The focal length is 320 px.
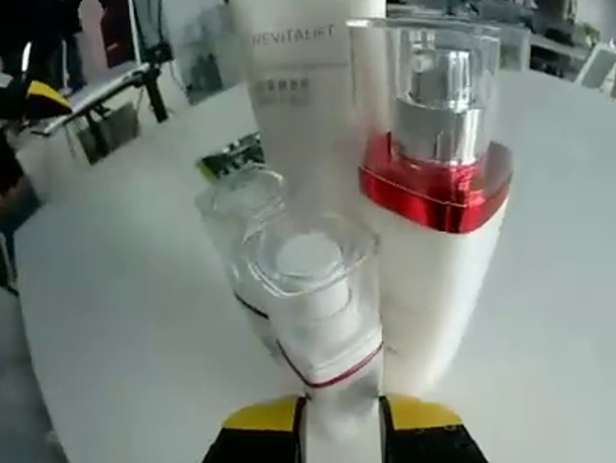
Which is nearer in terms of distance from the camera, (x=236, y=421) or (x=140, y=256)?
(x=236, y=421)

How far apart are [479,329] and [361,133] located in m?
0.14

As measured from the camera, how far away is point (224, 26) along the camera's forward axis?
324.4cm

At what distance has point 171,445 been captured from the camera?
144mm

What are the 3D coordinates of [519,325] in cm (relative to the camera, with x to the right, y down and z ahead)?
(13.2, 5.7, 16.4)

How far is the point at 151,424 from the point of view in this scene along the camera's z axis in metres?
0.15

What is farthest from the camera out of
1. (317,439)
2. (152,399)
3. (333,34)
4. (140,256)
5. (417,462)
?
(140,256)

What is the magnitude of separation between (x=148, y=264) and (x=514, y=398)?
29.9 cm

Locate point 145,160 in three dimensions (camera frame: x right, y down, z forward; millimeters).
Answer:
(-266, -118, 470)

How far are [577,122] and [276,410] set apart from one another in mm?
618

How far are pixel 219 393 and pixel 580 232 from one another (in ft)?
1.02

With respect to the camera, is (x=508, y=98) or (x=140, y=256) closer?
(x=140, y=256)

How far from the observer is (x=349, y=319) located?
0.260 feet

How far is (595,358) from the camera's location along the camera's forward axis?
13.0 centimetres

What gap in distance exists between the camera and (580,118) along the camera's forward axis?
0.41 m

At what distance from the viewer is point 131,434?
5.89 inches

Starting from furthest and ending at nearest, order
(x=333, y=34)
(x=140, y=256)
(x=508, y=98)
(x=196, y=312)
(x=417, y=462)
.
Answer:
(x=508, y=98)
(x=140, y=256)
(x=196, y=312)
(x=333, y=34)
(x=417, y=462)

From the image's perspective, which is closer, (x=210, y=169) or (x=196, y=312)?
(x=196, y=312)

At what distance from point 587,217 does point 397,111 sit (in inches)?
11.25

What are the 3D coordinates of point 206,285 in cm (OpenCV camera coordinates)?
(-7.9, 4.0, 23.7)

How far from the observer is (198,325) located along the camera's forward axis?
0.687 feet

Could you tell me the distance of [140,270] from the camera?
265 mm

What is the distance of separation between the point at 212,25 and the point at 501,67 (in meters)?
3.76
